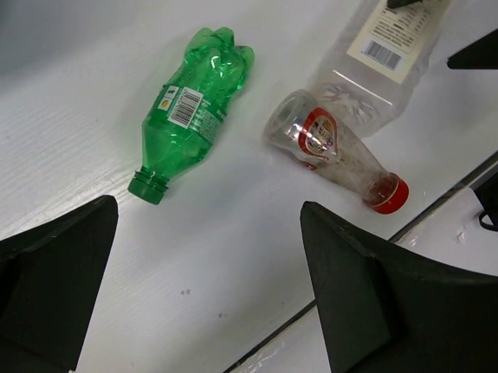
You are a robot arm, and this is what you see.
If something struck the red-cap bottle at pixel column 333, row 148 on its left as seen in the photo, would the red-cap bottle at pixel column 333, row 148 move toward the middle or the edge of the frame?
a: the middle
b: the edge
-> b
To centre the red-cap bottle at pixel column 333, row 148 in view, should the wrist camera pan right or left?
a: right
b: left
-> a
